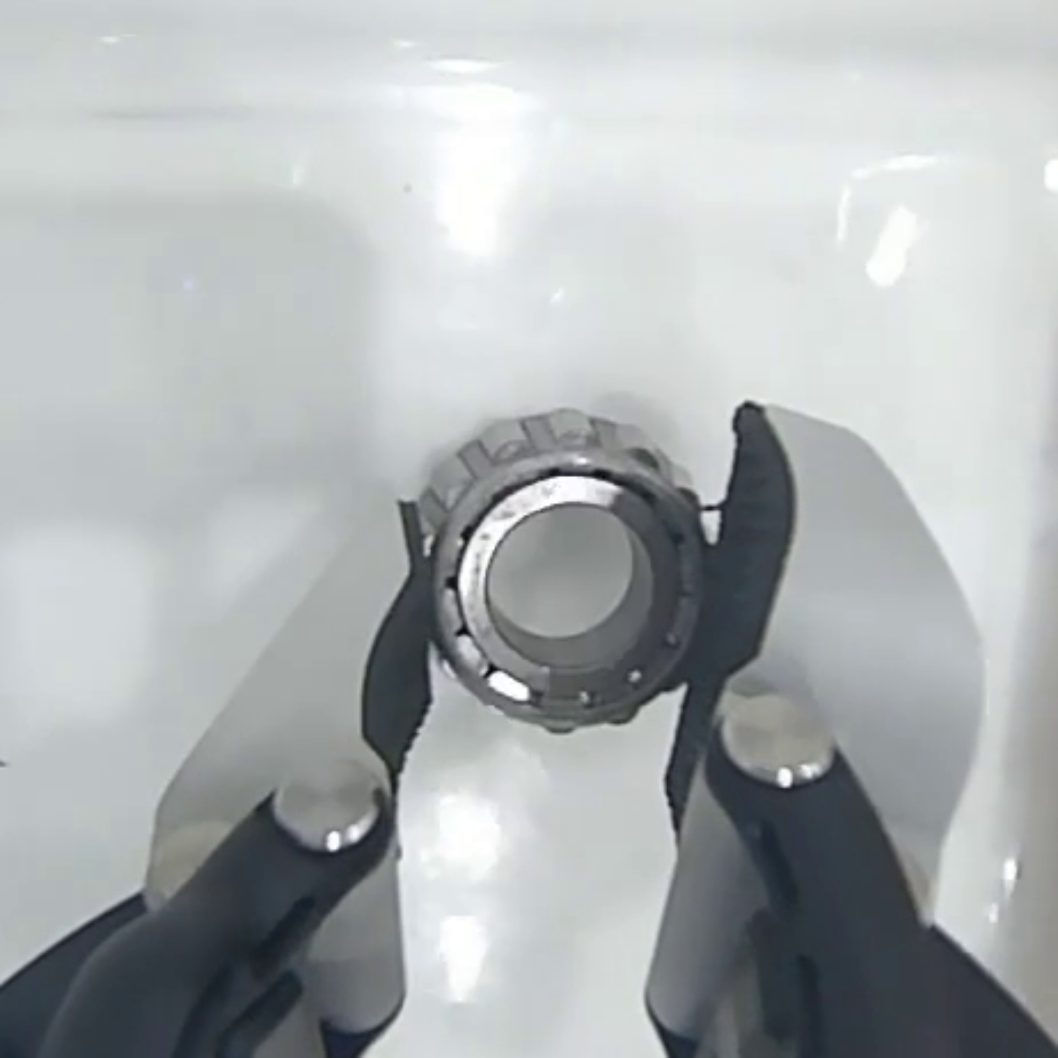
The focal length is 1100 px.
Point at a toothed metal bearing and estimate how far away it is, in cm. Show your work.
Location: (564, 537)
Edge pixels: (545, 413), (590, 724)
Size in pixels = √((590 - 545)² + (724 - 413)²) = 314 px
Real size ≈ 3.6 cm
Depth = focal length × real size / size in pixels = 1100 × 3.6 / 314 = 12.6 cm
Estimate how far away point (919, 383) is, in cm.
14.6
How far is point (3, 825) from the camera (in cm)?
14.4
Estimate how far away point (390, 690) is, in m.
0.11
